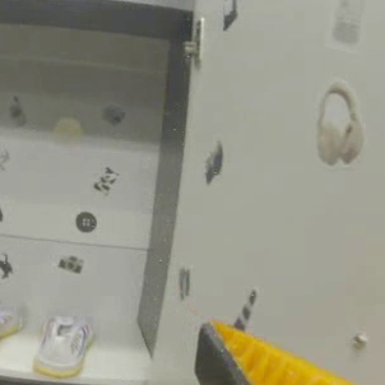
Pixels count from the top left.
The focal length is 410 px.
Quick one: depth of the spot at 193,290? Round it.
40 centimetres
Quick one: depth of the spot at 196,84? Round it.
46 centimetres
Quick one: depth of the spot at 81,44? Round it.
70 centimetres
